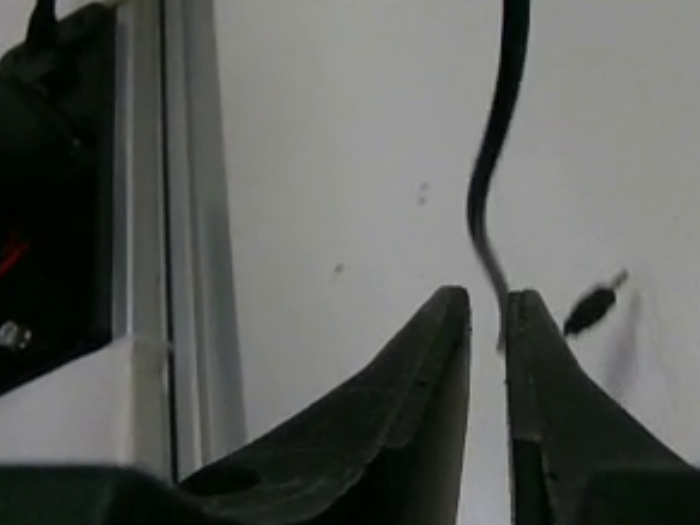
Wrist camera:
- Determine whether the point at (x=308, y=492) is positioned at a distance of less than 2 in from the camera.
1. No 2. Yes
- 1
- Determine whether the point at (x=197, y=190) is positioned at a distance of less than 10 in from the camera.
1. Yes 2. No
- 2
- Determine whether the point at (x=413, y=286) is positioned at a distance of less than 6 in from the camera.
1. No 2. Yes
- 1
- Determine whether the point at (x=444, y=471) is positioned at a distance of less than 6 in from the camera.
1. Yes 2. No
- 1
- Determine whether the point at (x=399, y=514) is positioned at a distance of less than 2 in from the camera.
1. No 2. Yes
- 1
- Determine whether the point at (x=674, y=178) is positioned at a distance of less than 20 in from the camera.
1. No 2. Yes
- 2
